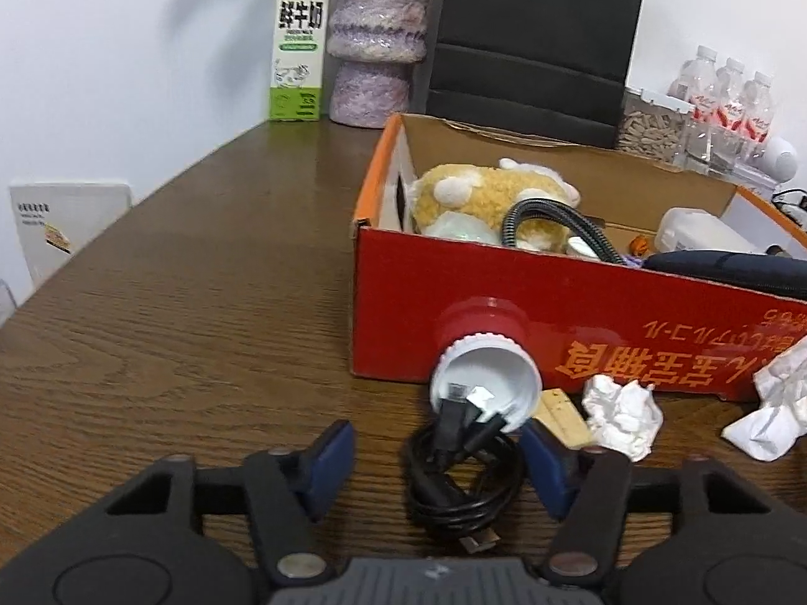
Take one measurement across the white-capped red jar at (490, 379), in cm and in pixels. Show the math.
Physical size ≈ 4.2 cm
Edges: (436, 363), (541, 394)
Size in pixels = sqrt((541 - 436)^2 + (394 - 363)^2) = 109 px
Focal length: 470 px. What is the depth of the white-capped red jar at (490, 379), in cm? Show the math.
Distance = focal length * physical size / size in pixels = 470 * 4.2 / 109 = 18.1 cm
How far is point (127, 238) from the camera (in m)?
0.276
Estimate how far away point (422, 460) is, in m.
0.155
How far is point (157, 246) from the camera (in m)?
0.271
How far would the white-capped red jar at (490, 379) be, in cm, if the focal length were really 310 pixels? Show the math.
Distance = focal length * physical size / size in pixels = 310 * 4.2 / 109 = 11.9 cm
